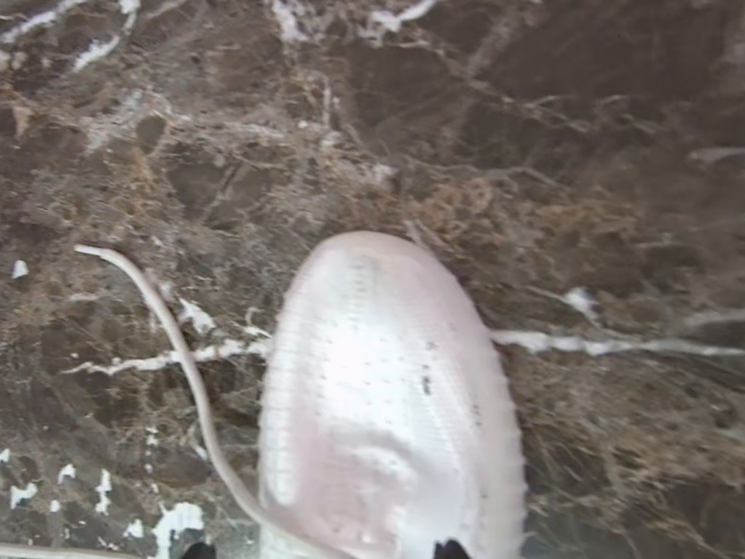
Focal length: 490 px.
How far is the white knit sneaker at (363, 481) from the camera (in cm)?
16.0
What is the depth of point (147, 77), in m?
0.230
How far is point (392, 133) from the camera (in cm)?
18.8
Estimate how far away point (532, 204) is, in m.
0.171
